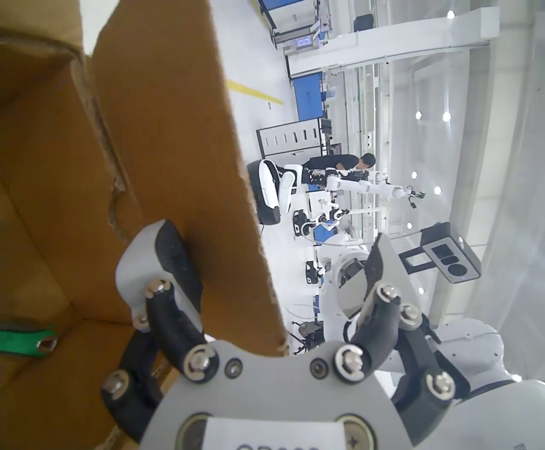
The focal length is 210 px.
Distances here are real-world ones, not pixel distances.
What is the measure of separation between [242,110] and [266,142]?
574 millimetres

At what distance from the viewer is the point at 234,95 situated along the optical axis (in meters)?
2.191

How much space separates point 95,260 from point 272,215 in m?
1.946

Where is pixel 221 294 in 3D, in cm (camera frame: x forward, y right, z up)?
(12.0, -3.3, -4.1)

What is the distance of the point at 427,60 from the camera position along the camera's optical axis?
4.517 meters

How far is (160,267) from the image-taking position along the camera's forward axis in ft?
0.274

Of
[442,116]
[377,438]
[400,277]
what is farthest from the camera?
[442,116]

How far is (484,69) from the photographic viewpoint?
3335 millimetres

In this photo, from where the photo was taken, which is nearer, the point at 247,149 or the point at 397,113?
the point at 247,149

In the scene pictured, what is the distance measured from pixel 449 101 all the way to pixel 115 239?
647.8 centimetres

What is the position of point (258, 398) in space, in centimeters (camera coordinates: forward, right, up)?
(5.4, -0.5, -4.7)

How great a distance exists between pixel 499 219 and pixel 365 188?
15.032 ft

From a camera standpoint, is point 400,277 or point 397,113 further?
point 397,113

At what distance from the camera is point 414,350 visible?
0.231 ft

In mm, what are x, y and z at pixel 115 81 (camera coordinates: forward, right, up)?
(105, -90, 79)

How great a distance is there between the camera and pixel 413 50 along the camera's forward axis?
379.2 cm

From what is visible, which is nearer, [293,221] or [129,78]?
[129,78]

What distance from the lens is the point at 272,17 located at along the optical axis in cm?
347.5

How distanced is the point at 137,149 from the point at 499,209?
6.306m

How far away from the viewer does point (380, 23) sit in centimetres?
410.8

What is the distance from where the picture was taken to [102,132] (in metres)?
0.124

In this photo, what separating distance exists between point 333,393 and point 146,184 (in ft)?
0.451

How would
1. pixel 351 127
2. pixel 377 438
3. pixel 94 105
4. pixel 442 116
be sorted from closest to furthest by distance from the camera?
pixel 377 438
pixel 94 105
pixel 442 116
pixel 351 127
